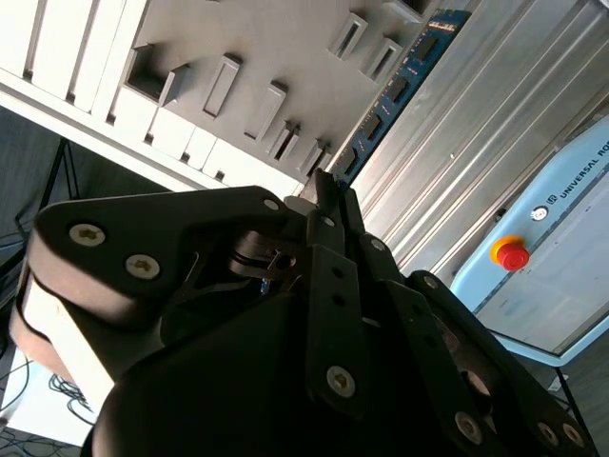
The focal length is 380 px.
range to the surface at (367, 74): 32cm.
range to the stick at (395, 88): 15cm.
range to the surface at (498, 39): 33cm.
